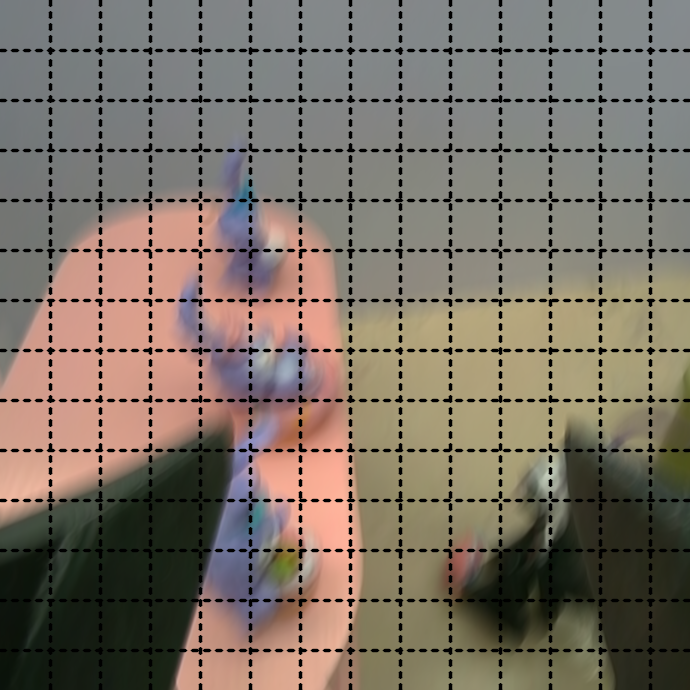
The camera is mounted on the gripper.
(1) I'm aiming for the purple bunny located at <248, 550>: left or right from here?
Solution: left
